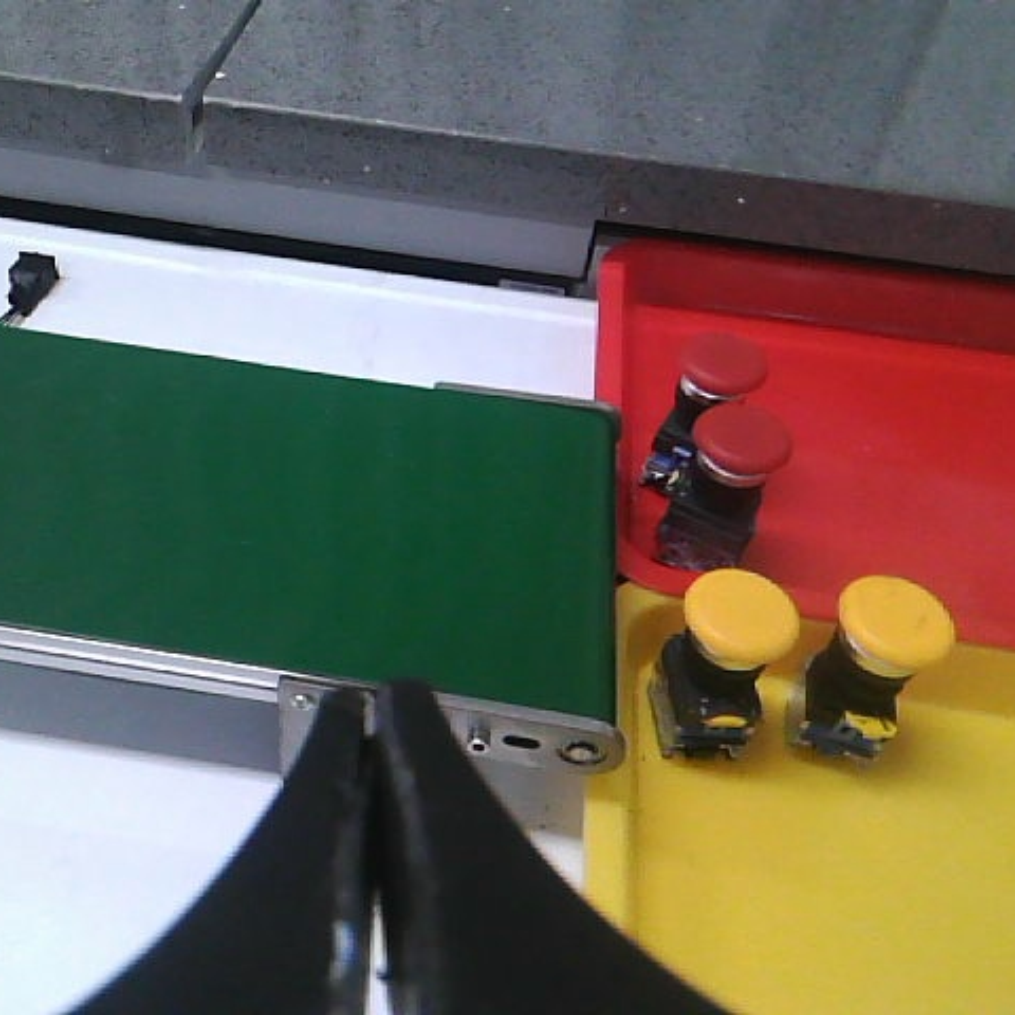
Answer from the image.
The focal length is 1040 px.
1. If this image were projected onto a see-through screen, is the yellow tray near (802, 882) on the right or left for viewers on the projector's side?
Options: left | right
right
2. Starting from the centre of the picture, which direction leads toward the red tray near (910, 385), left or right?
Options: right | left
right
